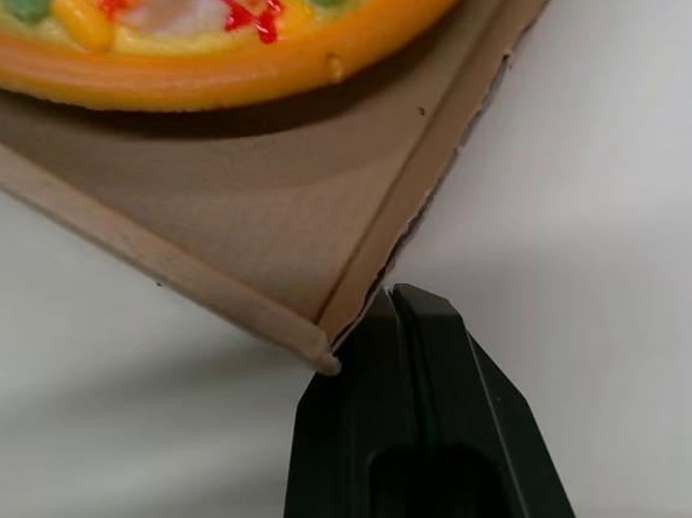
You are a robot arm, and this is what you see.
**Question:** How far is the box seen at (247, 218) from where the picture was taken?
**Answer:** 0.106 m.

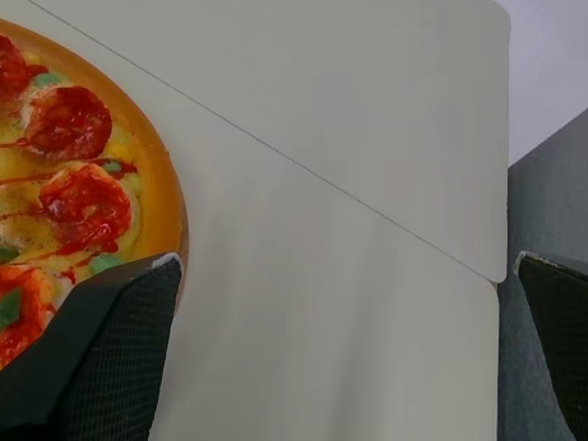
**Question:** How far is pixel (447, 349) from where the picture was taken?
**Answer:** 0.287 m.

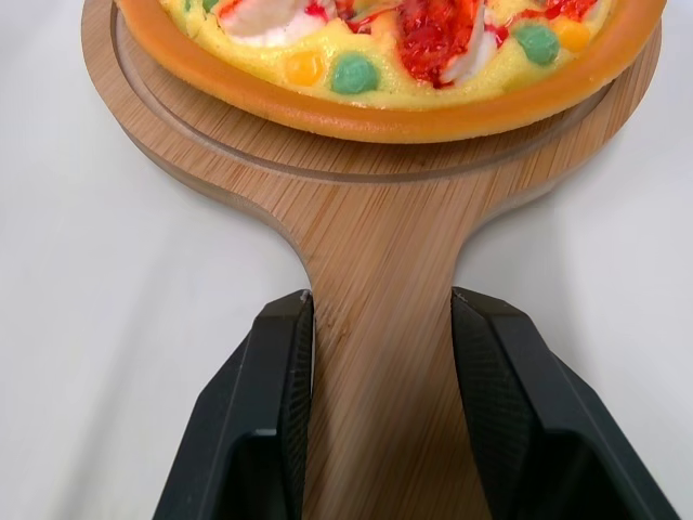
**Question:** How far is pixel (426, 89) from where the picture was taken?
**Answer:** 0.101 m.

